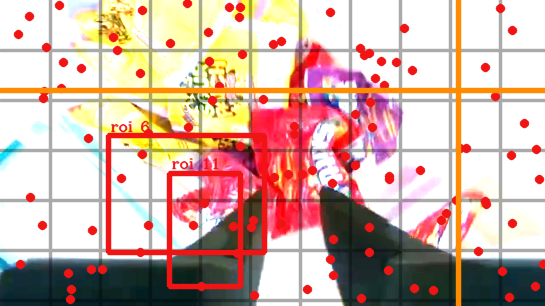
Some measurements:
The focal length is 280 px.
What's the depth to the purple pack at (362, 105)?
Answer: 15.8 centimetres
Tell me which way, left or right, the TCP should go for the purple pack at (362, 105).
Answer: right
